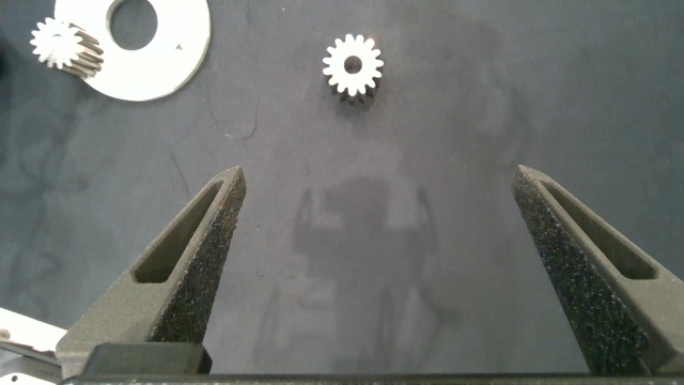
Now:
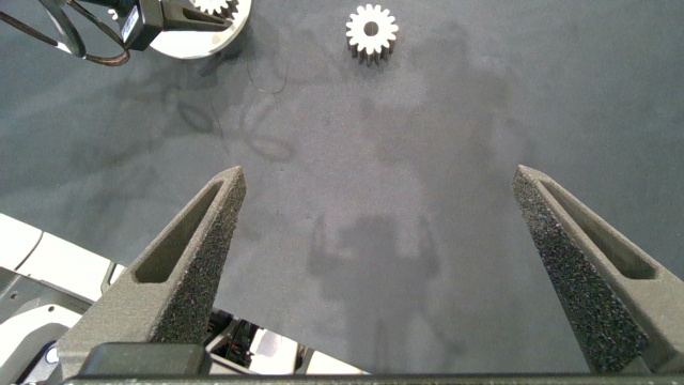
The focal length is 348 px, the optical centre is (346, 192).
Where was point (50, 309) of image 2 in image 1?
[14, 379]
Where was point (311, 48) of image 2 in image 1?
[283, 84]
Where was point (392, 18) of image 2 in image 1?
[377, 52]
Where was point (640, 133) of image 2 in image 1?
[656, 171]
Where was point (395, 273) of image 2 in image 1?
[391, 334]
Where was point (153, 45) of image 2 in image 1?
[96, 86]
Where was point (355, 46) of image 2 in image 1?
[335, 87]
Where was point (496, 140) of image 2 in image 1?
[498, 185]
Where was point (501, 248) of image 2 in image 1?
[504, 303]
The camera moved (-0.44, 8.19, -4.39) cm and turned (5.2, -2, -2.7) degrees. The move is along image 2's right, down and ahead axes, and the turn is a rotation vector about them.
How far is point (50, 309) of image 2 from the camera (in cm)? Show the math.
Same point in image 1: (14, 379)
Lens distortion: small
Corrected for the turn = (14, 379) rotated by (-5.2, 2, 2.7) degrees = (11, 398)
Shift in y = 398 − 309 = 89 px
Pixels from centre = 398 − 192 = 206 px
Depth = (focal length × move down − pixels from centre × move ahead) ÷ shift = (348 × 8.19 − 206 × (-4.39)) ÷ 89 = (2850.12 − (-904.34)) ÷ 89 = 3754.46 ÷ 89 = 42.2 cm
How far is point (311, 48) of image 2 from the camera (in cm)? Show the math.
Same point in image 1: (283, 84)
Lens distortion: small
Corrected for the turn = (283, 84) rotated by (-5.2, 2, 2.7) degrees = (301, 116)
Shift in y = 116 − 48 = 68 px
Pixels from centre = 116 − 192 = -76 px
Depth = (focal length × move down − pixels from centre × move ahead) ÷ shift = (348 × 8.19 − (-76) × (-4.39)) ÷ 68 = (2850.12 − 333.64) ÷ 68 = 2516.48 ÷ 68 = 37.0 cm
